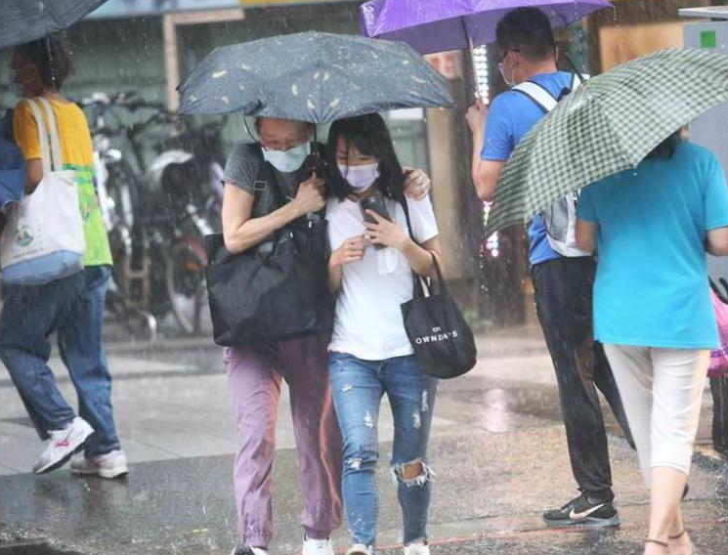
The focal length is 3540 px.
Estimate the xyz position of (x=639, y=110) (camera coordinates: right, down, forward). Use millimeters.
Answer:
(914, -552, 11741)

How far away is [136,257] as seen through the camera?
108 feet

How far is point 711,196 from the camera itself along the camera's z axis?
12.1 meters

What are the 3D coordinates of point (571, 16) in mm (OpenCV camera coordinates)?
(951, -1200, 16260)

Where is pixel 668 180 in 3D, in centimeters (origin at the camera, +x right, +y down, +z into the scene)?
(104, -33, 1213)

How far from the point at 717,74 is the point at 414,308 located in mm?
1445

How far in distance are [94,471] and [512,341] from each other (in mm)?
11175

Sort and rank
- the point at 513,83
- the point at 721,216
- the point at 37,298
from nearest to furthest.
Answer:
the point at 721,216 < the point at 513,83 < the point at 37,298

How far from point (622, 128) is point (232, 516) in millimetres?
4908

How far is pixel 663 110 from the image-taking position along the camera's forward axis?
38.3 ft

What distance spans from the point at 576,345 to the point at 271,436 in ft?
6.70

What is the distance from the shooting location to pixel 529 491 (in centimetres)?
1639

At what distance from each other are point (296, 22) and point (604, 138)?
20962 mm

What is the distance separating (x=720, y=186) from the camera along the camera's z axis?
39.9ft

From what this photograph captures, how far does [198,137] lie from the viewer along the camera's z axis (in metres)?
33.3

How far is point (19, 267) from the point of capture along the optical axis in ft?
54.9

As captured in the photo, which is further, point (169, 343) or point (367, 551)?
point (169, 343)

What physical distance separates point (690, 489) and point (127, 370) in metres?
12.0

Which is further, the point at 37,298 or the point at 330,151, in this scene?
the point at 37,298

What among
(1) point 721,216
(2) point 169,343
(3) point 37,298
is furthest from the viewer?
(2) point 169,343

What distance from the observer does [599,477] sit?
48.4 ft

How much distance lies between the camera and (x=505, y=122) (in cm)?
1405

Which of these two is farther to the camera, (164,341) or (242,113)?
(164,341)
